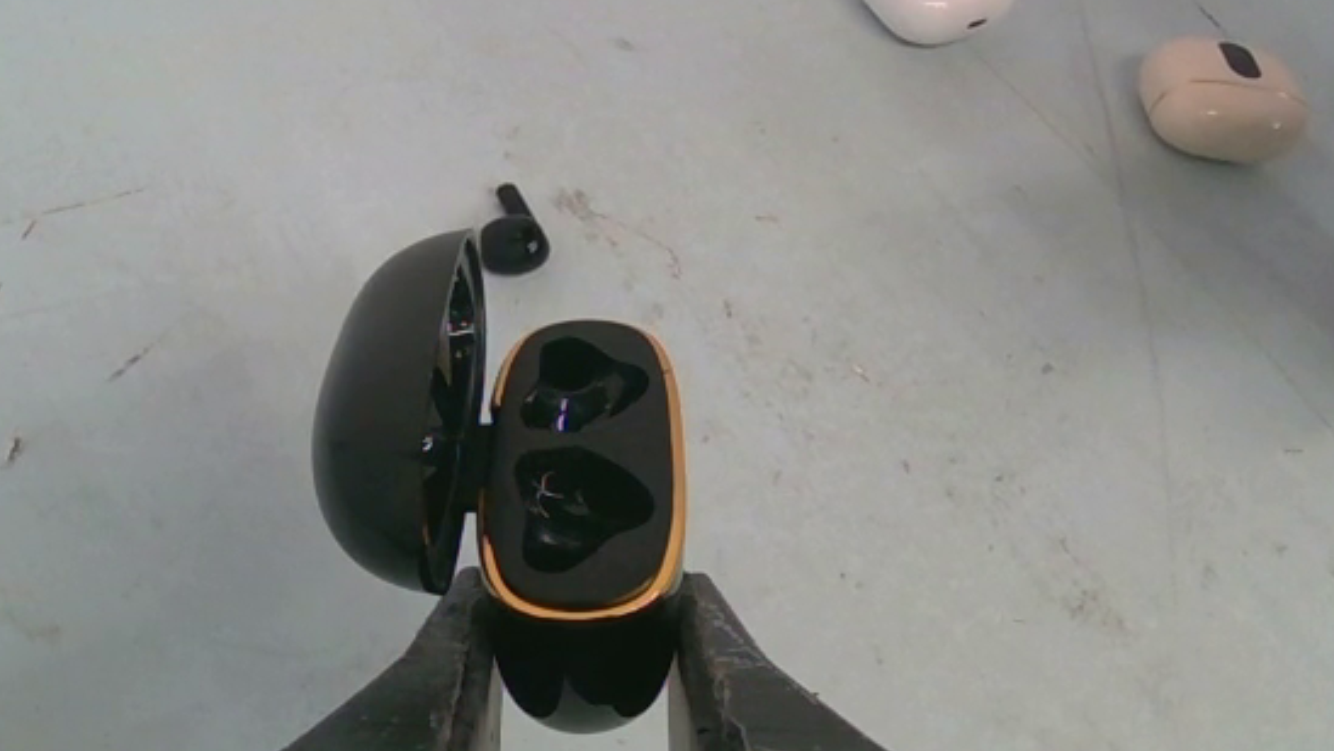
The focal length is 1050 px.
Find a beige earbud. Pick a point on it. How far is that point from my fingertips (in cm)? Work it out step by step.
Where the fingertips would meet: at (597, 594), depth ≈ 14.9 cm
Beige earbud: at (1218, 91), depth ≈ 33.7 cm
Ahead = object depth - fingertip depth = 33.7 - 14.9 = 18.8 cm
Right of the fingertips ≈ 19.9 cm
Down from the fingertips ≈ -14.1 cm
Distance = √(ahead² + right² + down²) = √(18.8² + 19.9² + (-14.1)²) = 30.8 cm
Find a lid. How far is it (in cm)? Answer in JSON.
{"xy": [404, 382], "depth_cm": 10.5}
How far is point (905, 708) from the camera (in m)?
0.235
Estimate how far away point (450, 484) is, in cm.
11.1
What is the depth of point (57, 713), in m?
0.201
